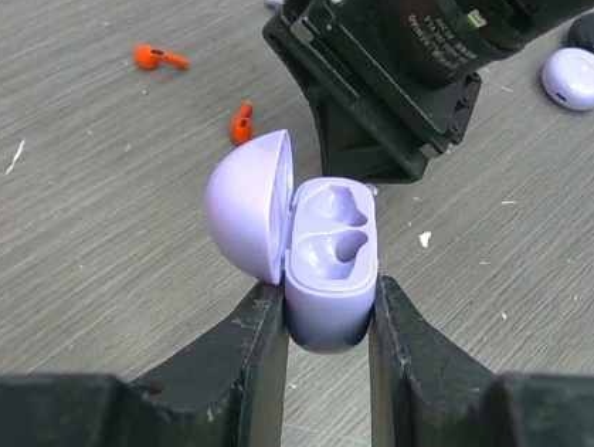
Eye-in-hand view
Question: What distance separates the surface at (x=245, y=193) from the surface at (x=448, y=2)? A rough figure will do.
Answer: roughly 0.13 metres

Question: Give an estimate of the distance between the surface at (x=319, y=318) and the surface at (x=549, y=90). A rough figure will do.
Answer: Looks like 0.34 metres.

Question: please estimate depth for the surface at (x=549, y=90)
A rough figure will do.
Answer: Its depth is about 0.38 metres.

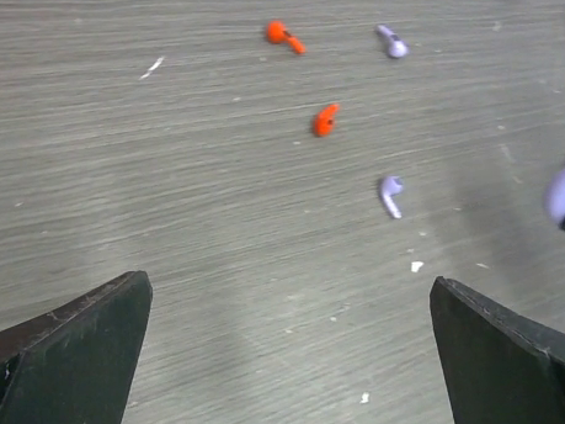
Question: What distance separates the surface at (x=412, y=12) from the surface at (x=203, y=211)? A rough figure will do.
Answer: roughly 0.27 metres

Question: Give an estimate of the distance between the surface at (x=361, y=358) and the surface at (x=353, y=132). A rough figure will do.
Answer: Looks like 0.17 metres.

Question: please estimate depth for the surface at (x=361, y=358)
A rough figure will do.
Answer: Its depth is about 0.33 metres.

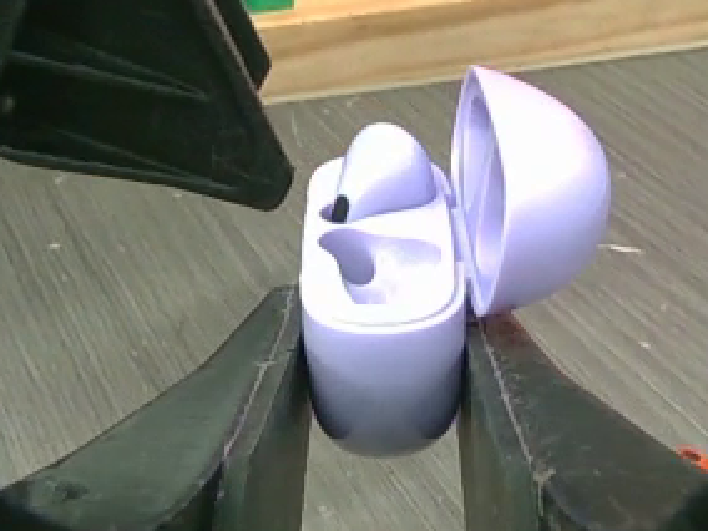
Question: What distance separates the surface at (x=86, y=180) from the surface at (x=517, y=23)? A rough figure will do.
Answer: roughly 0.25 metres

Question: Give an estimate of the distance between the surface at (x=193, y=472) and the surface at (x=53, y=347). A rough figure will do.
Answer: Looks like 0.37 metres.

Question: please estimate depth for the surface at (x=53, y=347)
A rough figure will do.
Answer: Its depth is about 0.43 metres.

